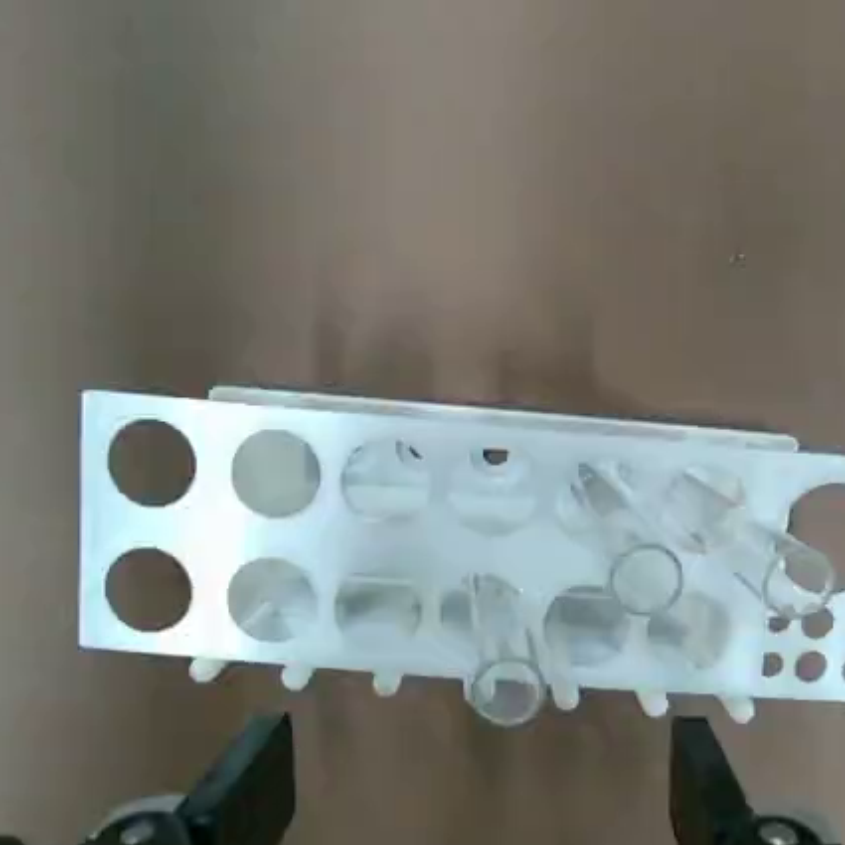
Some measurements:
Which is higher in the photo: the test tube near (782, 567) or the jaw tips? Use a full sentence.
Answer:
The test tube near (782, 567) is higher in the photo.
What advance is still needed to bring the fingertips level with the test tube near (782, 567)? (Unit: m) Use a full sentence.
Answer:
In the pointing direction, the distance still to close between the jaws and the test tube near (782, 567) is 0.029 metres.
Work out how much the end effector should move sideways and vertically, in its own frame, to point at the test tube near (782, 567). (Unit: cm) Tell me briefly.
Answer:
Go 6.7 centimetres to the right and 2.9 centimetres up.
